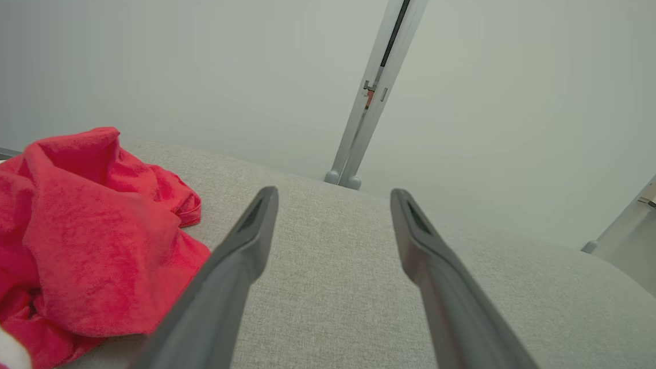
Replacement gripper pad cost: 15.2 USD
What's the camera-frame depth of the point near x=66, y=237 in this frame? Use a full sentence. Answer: Looking through the camera, the point near x=66, y=237 is about 15.0 centimetres away.
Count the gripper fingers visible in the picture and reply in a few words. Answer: Two gripper fingers
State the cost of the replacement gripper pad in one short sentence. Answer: The replacement gripper pad costs 15.2 USD.
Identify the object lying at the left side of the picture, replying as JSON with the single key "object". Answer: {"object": "red cloth"}
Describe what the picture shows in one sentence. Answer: A two-fingered gray gripper is held over a light gray, fabric-like surface with a crumpled red cloth on the left and pale panels behind.
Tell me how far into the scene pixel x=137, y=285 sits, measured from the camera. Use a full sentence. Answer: The camera is separated from pixel x=137, y=285 by 16.3 centimetres.
